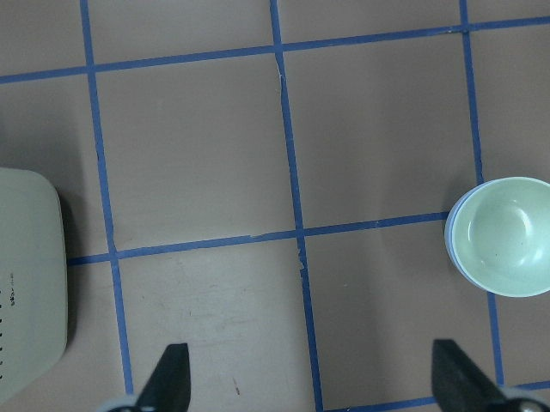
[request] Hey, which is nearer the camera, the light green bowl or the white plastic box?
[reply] the white plastic box
